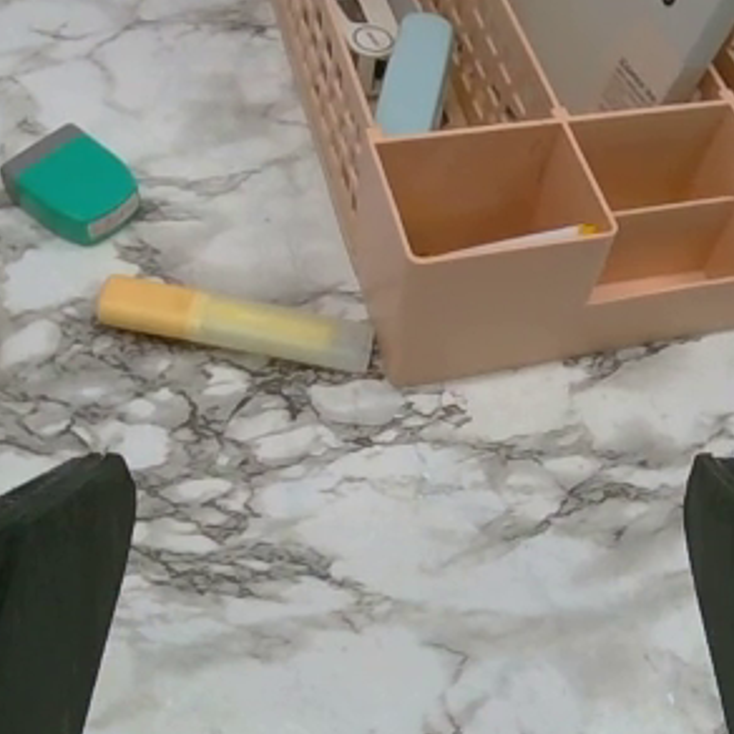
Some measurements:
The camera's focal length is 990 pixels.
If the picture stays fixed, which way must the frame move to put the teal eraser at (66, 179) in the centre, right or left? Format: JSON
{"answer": "left"}
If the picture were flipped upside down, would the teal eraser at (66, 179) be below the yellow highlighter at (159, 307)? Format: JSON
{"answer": "yes"}
